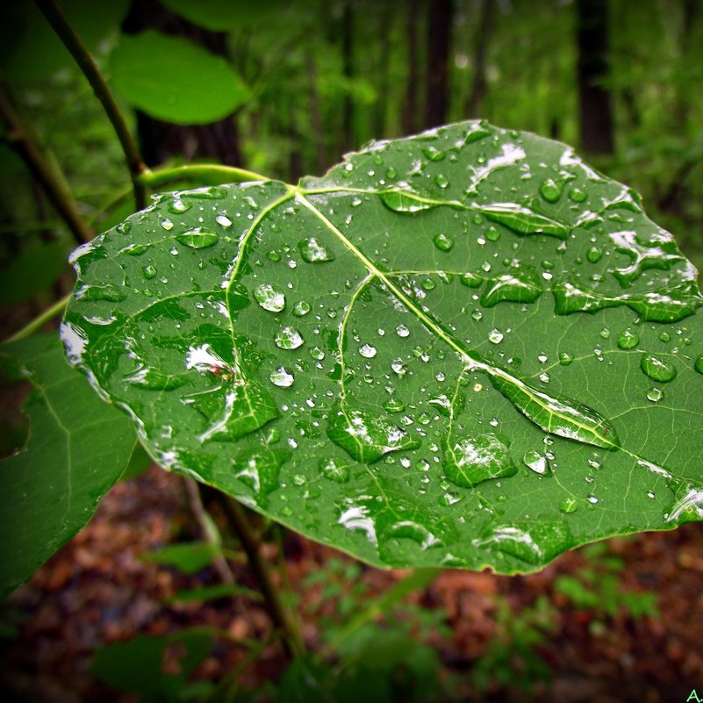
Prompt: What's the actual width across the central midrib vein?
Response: 1 mm.

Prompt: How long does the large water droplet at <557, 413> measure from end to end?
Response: 17 mm.

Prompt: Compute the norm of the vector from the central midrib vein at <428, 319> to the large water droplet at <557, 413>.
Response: 20 mm.

